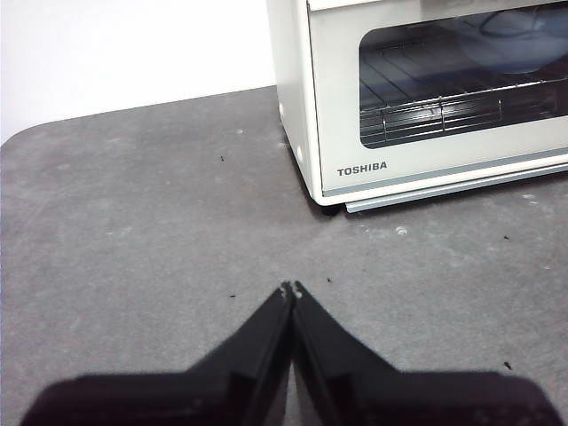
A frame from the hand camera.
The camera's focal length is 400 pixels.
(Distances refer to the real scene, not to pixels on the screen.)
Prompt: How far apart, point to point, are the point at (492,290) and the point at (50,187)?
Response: 480 mm.

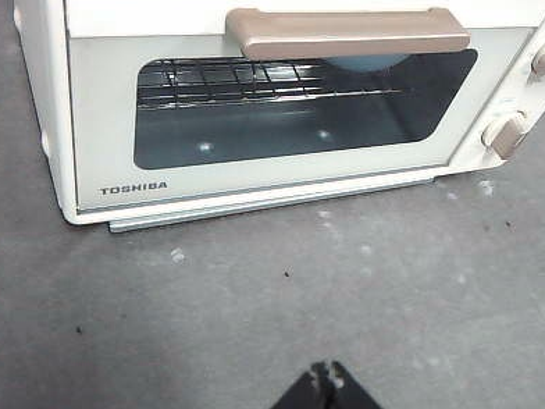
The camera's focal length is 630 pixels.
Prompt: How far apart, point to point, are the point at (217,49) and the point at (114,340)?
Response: 191 mm.

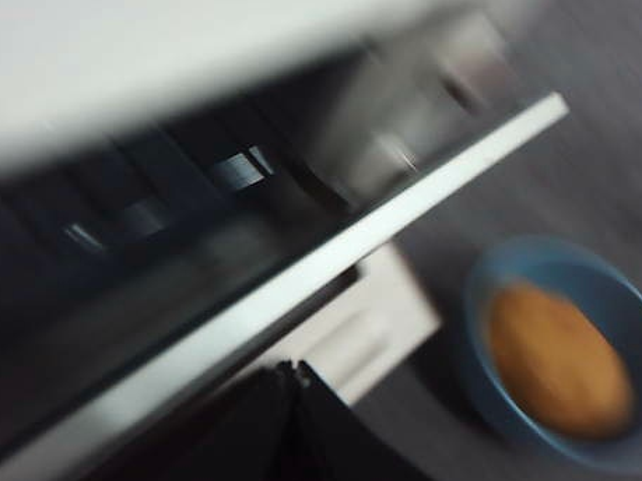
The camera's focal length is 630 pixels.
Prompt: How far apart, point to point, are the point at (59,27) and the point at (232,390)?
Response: 96 mm.

